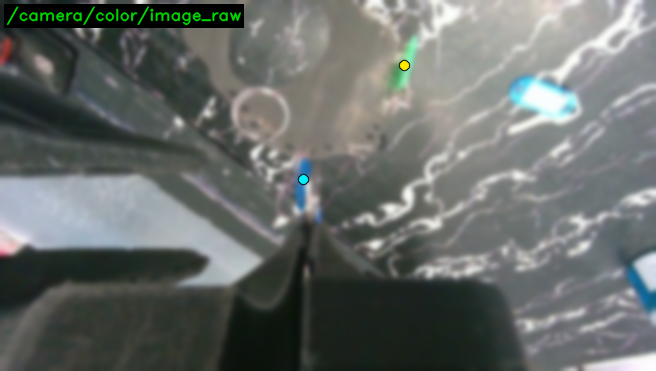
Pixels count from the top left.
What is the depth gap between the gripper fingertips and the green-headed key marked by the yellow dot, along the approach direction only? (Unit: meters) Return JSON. {"answer_m": 0.169}
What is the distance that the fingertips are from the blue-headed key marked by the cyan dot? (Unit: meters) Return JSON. {"answer_m": 0.030}
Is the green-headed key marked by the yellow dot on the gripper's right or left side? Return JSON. {"answer": "right"}
